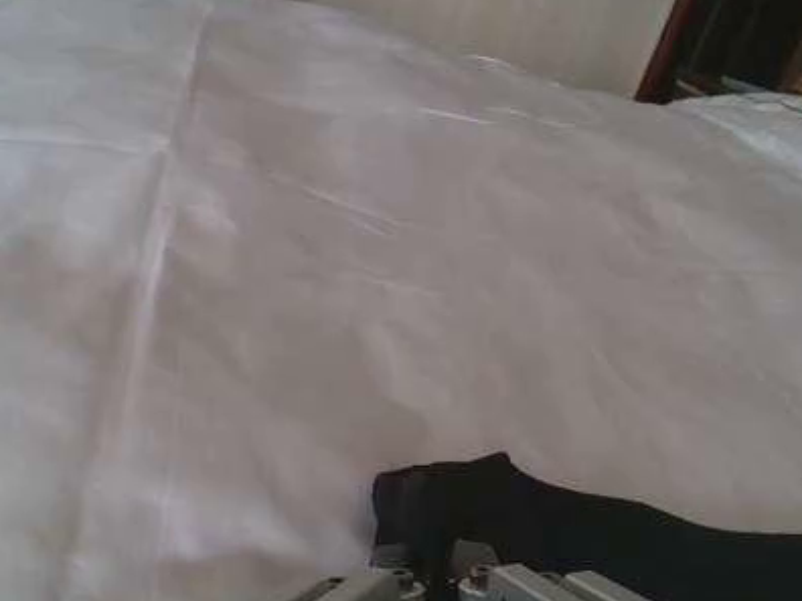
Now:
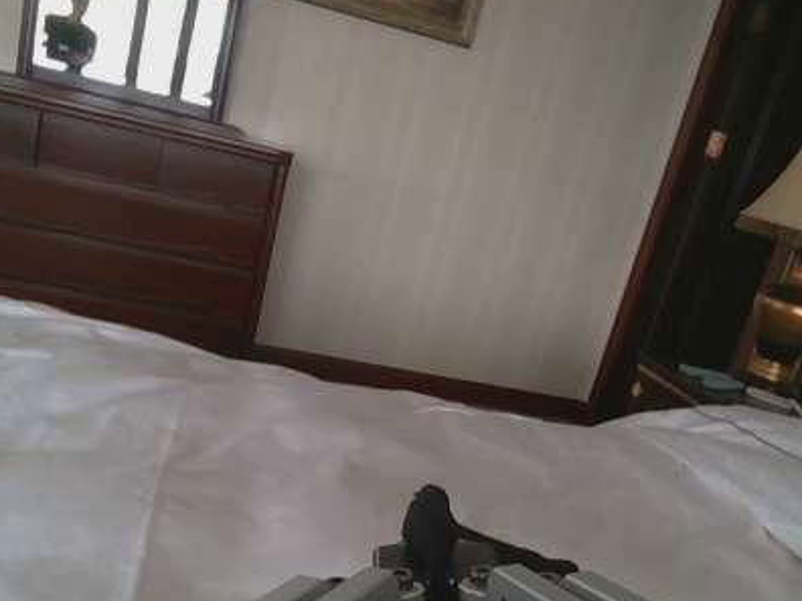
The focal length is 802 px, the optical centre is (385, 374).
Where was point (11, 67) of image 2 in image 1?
out of view
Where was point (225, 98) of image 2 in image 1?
out of view
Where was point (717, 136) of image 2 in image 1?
out of view
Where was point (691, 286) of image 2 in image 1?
[738, 21]
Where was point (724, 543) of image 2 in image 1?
[771, 172]
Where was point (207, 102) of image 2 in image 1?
out of view
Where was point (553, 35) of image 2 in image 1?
out of view
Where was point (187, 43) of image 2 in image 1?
out of view
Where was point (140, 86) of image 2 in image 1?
out of view
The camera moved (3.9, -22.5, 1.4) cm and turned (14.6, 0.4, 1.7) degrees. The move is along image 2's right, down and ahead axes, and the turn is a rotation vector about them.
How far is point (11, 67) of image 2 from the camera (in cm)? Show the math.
In image 1: out of view, so can't triangulate
Estimated depth ≈ 274.3 cm
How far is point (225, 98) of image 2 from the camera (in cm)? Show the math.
In image 1: out of view, so can't triangulate
Estimated depth ≈ 286.9 cm
